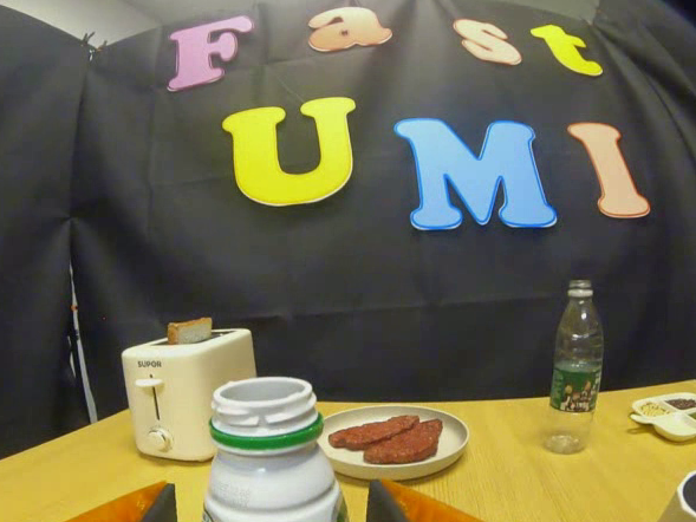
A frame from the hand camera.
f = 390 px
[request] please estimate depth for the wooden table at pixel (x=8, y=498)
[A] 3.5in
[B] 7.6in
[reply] B
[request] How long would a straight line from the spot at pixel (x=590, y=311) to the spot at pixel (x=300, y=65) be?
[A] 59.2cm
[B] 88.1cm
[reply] B
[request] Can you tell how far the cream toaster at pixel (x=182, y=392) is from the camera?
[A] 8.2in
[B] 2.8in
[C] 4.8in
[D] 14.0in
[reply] D
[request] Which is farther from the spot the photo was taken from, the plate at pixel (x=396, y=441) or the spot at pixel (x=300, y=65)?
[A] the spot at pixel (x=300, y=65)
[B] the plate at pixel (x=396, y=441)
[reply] A
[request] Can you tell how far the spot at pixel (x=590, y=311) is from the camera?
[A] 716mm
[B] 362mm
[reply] B
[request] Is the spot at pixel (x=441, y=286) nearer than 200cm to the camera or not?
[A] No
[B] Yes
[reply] B
